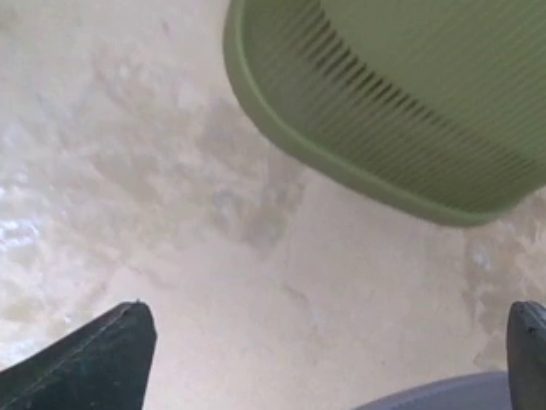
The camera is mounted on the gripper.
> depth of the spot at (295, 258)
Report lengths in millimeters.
461
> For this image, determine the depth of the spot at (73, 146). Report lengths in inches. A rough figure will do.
17
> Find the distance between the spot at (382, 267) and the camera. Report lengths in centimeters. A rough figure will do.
48
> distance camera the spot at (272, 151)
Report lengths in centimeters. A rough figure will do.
47
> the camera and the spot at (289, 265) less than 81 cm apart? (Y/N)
Y
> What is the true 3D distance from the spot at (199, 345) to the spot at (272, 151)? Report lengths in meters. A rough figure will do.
0.13
